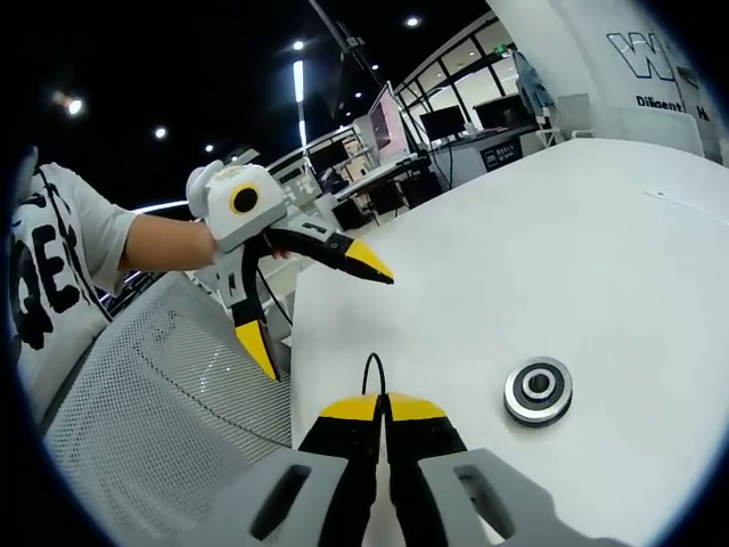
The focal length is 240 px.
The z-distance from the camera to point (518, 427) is 10.1 cm.
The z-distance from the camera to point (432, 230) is 40.4 cm.
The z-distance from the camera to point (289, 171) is 440.5 cm.
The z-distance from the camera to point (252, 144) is 353.0 cm.
